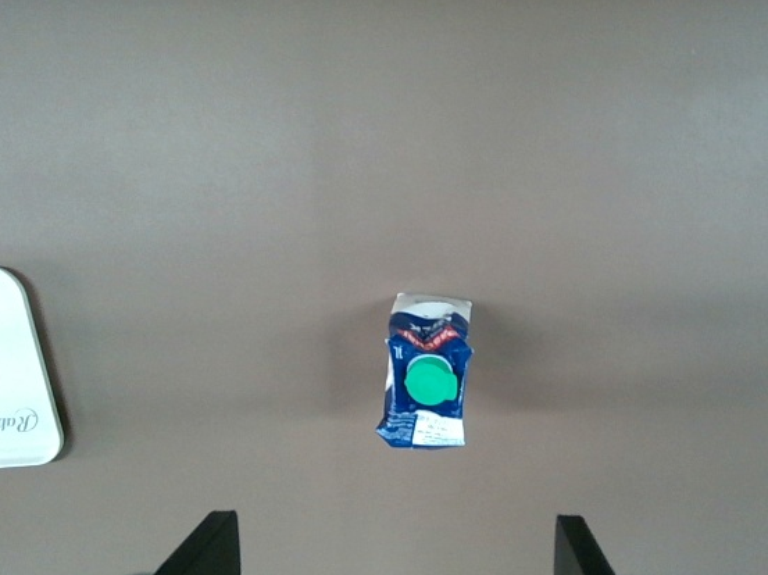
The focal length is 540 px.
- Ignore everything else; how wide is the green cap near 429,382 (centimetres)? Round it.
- about 3 cm
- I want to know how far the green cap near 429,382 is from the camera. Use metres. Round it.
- about 0.36 m
